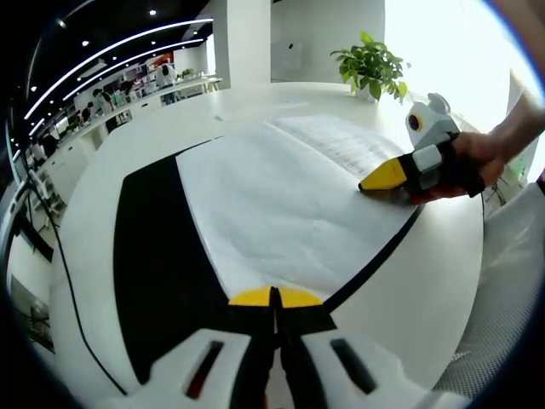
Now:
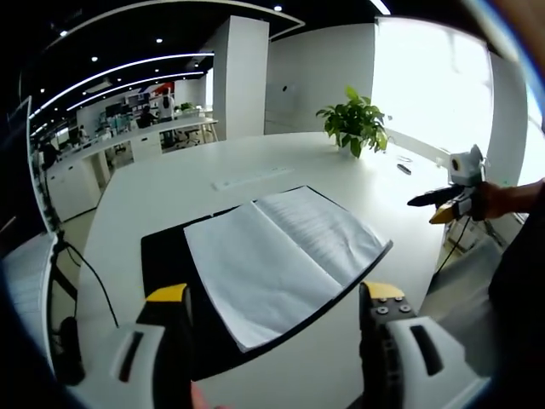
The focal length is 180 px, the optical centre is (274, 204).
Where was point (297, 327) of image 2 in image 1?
[354, 279]
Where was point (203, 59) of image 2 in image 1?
[201, 26]
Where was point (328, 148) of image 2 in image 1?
[344, 93]
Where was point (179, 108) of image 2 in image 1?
[180, 76]
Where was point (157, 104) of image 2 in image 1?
[157, 75]
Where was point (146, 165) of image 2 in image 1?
[144, 119]
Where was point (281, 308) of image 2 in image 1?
[324, 245]
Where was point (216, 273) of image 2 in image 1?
[215, 198]
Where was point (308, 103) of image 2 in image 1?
[316, 59]
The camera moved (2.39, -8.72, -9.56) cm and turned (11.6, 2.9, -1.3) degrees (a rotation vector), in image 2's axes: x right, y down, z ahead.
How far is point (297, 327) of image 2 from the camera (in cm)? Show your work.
Match in image 1: (354, 279)
Lens distortion: too large to triangulate
Depth by eye ≈ 20.8 cm
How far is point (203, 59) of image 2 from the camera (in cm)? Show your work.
Match in image 1: (201, 26)
Lens distortion: too large to triangulate
Depth by eye ≈ 454.2 cm
